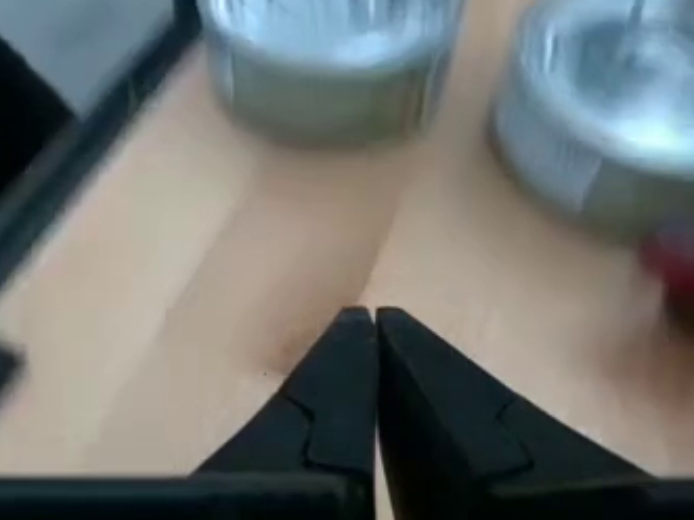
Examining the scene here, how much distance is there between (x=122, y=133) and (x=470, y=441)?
0.600ft

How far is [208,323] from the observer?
0.597 ft

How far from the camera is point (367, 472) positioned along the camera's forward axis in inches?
2.38

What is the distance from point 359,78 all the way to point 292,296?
6.5 centimetres

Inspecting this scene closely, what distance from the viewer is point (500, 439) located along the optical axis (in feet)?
0.22

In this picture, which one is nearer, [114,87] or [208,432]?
[208,432]

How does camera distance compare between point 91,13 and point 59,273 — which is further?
point 91,13

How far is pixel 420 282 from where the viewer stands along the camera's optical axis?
19.3 centimetres

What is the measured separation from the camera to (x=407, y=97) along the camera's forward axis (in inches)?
8.23

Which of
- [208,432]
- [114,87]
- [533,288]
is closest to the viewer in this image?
[208,432]

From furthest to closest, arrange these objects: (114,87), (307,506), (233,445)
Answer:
(114,87) > (233,445) > (307,506)

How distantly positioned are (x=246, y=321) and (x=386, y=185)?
0.06 meters

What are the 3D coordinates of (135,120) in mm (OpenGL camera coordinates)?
(-71, 46, -222)

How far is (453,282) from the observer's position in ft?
0.64

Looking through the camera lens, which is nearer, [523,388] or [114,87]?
[523,388]

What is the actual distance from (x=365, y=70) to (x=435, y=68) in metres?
0.03

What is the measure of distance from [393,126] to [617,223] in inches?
2.82

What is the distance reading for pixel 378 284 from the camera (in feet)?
0.63

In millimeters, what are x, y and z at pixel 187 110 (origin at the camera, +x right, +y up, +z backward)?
(-54, 50, -225)

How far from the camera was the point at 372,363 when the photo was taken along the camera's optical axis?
0.279ft

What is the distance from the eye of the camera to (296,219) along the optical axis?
7.98 inches

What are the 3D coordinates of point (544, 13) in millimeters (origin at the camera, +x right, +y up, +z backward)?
(60, 75, -208)

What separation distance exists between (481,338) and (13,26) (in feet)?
5.04
